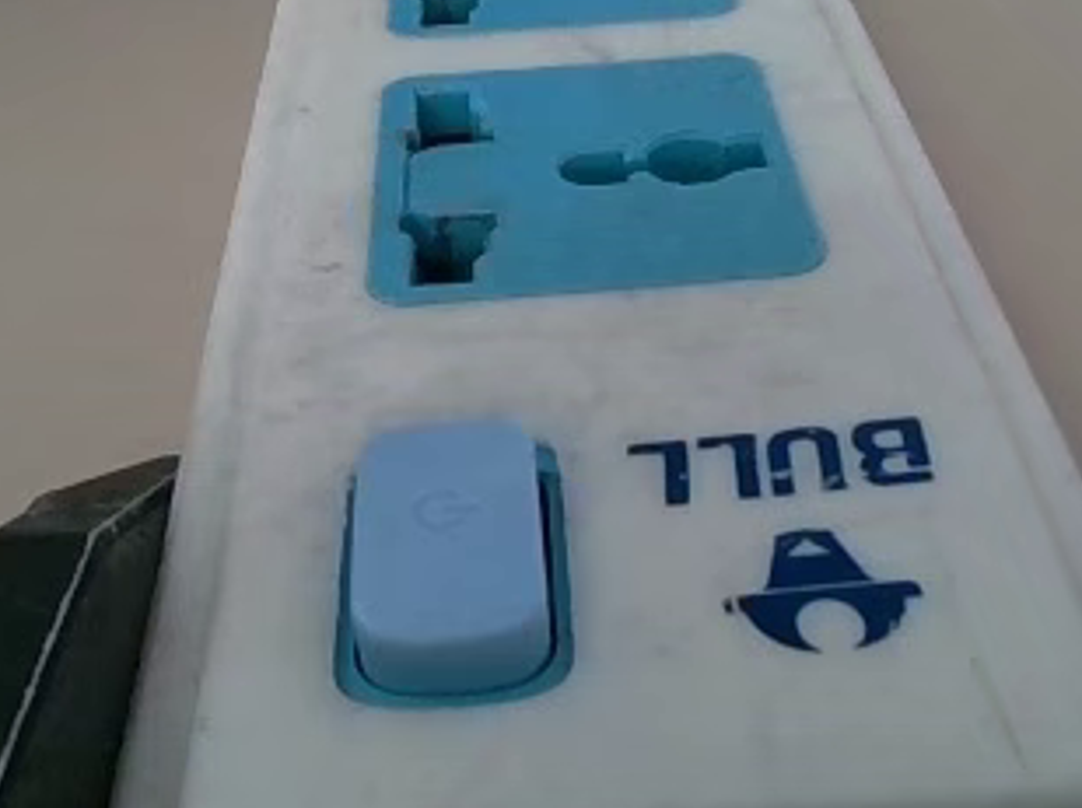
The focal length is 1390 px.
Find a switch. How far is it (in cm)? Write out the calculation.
Pixel: (446, 596)
Edge pixels: (350, 572), (545, 550)
Size in pixels = sqrt((545 - 350)**2 + (572 - 550)**2) = 196 px
Actual size ~ 1.0 cm
Depth = focal length * actual size / size in pixels = 1390 * 1.0 / 196 = 7.1 cm
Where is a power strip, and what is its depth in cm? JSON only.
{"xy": [667, 701], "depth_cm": 6.9}
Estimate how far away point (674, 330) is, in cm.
9.0
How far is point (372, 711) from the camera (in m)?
0.070
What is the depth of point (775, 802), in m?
0.065
